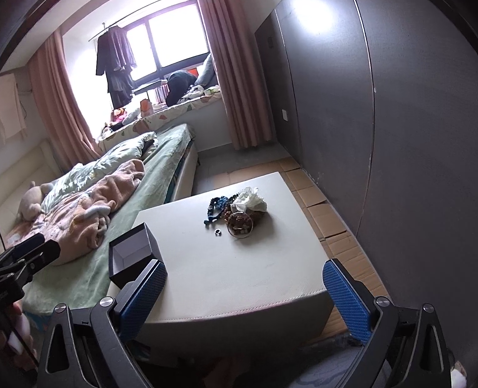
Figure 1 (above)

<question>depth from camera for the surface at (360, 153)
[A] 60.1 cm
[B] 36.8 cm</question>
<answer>A</answer>
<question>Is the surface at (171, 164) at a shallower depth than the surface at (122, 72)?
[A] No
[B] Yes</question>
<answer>B</answer>
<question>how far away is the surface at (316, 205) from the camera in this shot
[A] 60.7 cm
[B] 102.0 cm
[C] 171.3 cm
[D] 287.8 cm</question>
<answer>B</answer>
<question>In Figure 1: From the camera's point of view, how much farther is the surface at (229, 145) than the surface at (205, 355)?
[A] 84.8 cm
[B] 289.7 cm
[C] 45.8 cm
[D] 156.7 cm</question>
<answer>D</answer>
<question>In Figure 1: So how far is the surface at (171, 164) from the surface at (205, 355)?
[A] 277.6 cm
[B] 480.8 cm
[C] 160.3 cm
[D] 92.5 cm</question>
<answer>D</answer>
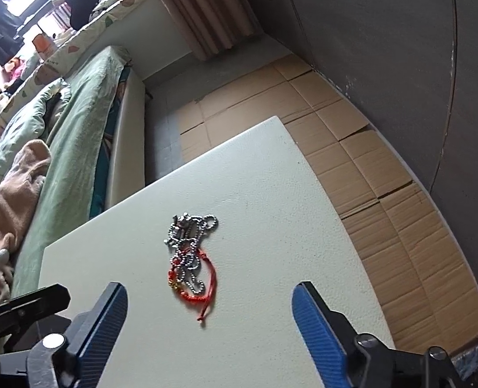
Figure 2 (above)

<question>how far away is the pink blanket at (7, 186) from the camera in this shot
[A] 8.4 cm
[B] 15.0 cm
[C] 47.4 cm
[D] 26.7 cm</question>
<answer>C</answer>
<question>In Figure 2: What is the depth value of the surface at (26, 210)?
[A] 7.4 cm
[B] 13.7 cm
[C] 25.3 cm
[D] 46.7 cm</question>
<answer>D</answer>
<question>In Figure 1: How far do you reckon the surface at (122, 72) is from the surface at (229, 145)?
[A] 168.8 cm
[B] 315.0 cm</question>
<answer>A</answer>
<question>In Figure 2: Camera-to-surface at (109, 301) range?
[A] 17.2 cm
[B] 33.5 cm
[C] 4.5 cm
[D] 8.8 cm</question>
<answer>D</answer>
